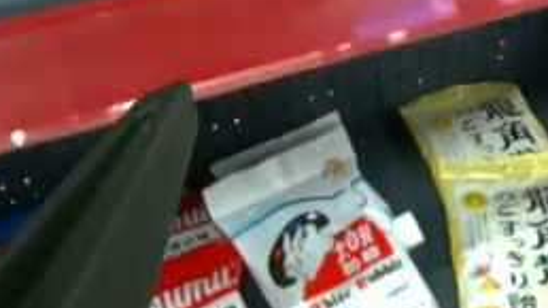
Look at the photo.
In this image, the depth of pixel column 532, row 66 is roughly 746 millimeters.
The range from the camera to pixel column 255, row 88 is 681 millimeters.
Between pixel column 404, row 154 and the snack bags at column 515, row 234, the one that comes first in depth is the snack bags at column 515, row 234.
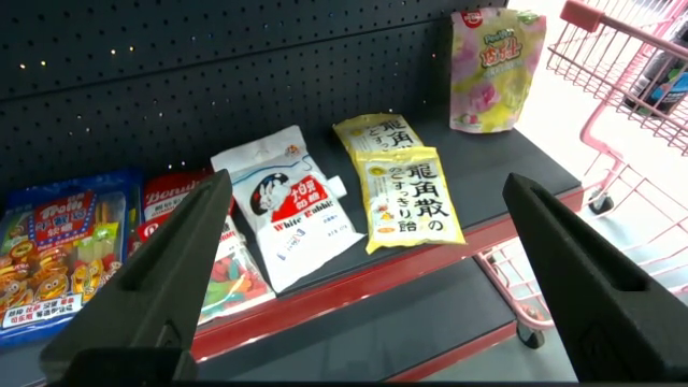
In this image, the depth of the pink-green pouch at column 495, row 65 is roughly 588 millimeters.
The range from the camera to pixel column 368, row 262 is 462 millimeters.
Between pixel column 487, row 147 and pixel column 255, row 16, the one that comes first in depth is pixel column 255, row 16.
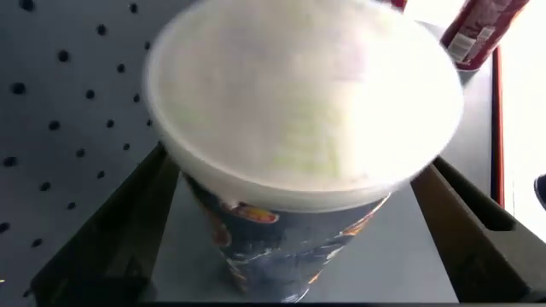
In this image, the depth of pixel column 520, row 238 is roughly 75 millimeters.
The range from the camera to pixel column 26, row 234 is 156 millimeters.
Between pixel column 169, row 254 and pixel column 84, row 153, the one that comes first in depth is pixel column 84, row 153.
